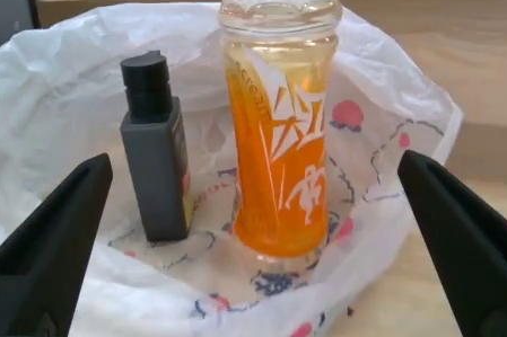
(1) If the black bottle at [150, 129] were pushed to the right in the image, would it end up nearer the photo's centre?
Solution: yes
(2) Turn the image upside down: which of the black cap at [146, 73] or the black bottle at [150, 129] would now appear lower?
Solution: the black cap
